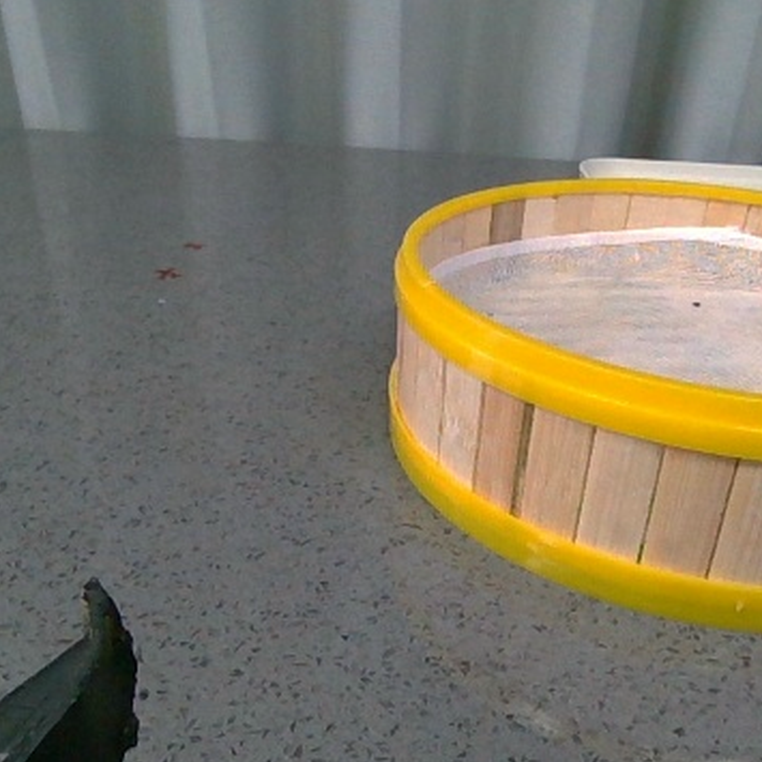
Are my finger tips less than 210 millimetres off from the yellow-rimmed wooden steamer basket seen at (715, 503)? Reply YES or NO.
YES.
